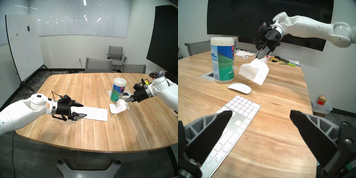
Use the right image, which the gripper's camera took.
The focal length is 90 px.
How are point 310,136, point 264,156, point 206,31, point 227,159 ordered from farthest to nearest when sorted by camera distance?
point 206,31
point 264,156
point 227,159
point 310,136

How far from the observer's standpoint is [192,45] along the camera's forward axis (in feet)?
2.64

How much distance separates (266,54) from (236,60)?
51.2 cm

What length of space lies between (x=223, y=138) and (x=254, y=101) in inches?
7.12

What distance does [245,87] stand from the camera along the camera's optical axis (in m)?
0.40

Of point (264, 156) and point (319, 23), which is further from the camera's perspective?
point (319, 23)

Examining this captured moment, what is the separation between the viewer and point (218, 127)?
7.8 centimetres

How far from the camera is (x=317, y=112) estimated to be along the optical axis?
139.0cm

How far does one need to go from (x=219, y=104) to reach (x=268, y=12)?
1138 mm

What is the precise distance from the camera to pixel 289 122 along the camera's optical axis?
29.7cm

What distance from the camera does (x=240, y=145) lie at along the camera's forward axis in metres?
0.21

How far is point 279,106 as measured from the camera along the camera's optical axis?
360 mm

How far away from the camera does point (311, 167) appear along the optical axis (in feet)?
0.59

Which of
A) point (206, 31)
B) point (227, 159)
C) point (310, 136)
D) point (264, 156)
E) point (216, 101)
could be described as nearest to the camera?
point (310, 136)

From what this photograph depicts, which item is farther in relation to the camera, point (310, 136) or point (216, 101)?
point (216, 101)

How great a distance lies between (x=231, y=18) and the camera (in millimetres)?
988

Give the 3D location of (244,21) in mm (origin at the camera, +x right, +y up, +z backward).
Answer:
(-272, 847, -991)

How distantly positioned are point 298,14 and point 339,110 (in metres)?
1.71

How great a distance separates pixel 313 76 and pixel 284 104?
1147mm

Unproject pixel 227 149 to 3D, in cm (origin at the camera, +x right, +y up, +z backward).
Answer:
(-9.4, -14.6, -18.8)

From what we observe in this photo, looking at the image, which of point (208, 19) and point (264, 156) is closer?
point (264, 156)

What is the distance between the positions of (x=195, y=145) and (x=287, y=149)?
234 mm

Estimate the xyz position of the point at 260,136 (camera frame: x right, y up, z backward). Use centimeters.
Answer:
(-1.7, -13.4, -23.8)
